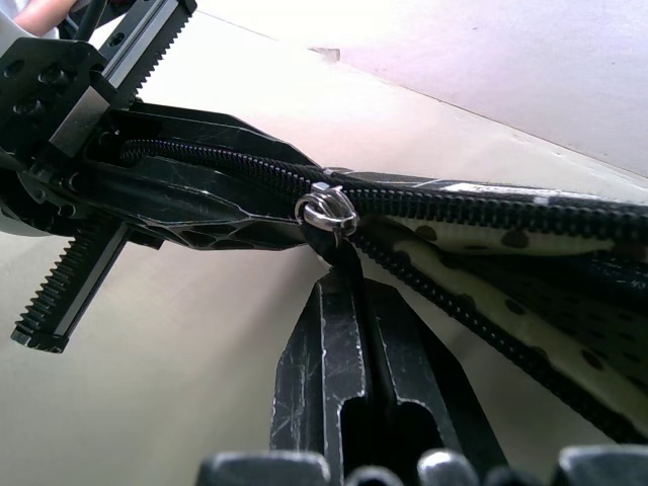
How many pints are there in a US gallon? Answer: 8 pints
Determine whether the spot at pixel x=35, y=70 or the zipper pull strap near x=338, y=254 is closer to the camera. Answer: The zipper pull strap near x=338, y=254.
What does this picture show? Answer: It shows two black robotic grippers handling a partly open black zipper on an item with a spotted lining.
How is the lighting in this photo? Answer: Bright, washed out toward the top
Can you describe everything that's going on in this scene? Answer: A black robotic gripper at the bottom holds the dark pull of a metal zipper slider, while another black gripper at the upper left holds the end of the zippered item. The zipper is partly open, showing a pale lining with dark spots. Behind it all is a plain, light-coloured surface.
